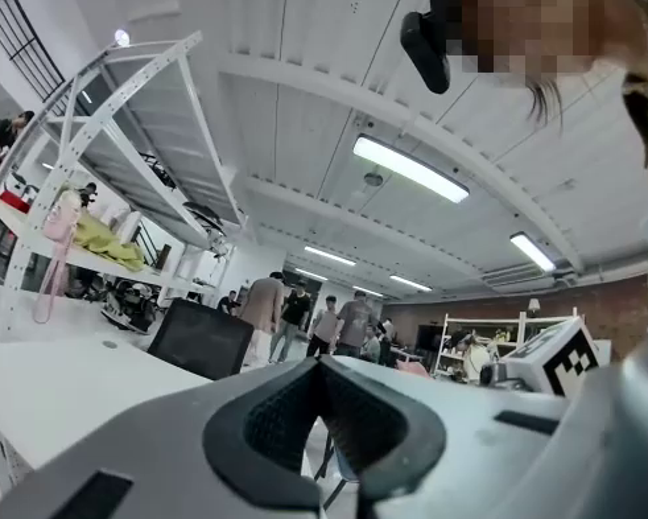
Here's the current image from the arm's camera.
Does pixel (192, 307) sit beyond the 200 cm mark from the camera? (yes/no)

no

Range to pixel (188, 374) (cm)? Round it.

Its depth is about 58 cm.

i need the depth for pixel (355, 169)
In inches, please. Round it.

About 95 in.

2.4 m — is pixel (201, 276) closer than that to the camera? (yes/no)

no

